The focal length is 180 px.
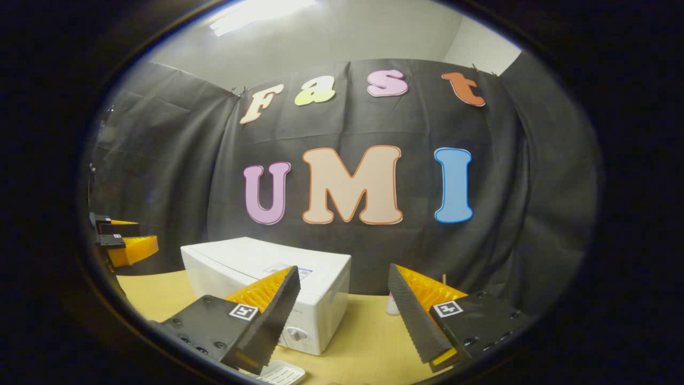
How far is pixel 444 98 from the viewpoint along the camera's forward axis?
0.539 m

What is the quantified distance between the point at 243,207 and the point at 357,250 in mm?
582

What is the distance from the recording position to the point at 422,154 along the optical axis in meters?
0.555

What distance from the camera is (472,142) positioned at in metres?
0.508

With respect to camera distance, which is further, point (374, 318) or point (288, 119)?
point (288, 119)

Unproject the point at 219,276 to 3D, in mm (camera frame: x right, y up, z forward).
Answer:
(-265, -194, 255)

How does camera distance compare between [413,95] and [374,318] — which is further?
[413,95]

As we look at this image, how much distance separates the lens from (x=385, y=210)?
57.3 centimetres

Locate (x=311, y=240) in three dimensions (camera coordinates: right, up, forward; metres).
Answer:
(-0.123, -0.193, 0.636)

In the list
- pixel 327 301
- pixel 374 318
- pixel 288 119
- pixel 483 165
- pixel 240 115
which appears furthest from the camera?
pixel 240 115

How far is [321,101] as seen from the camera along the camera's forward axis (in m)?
0.680

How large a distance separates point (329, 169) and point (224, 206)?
650 mm

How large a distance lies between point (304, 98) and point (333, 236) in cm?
74.9

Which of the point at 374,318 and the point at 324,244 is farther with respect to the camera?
the point at 324,244

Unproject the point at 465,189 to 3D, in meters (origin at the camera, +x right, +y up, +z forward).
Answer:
(0.452, 0.029, 0.514)

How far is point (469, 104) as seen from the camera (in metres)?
0.505

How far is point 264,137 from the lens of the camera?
29.35 inches

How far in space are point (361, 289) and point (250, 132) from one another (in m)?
1.019

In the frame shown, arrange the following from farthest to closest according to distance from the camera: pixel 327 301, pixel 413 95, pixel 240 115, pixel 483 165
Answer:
pixel 240 115 → pixel 413 95 → pixel 483 165 → pixel 327 301

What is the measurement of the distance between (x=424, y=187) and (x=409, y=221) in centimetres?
14.6

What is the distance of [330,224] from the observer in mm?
620

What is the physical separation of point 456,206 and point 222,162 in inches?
47.07

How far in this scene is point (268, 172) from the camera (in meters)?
0.710
